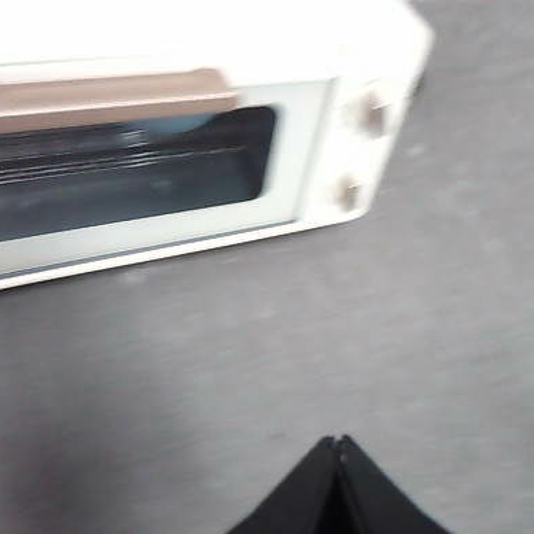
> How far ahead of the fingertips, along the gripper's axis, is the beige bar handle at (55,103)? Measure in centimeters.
22.5
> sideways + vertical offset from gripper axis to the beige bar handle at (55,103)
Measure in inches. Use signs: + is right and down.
[-5.5, -2.7]
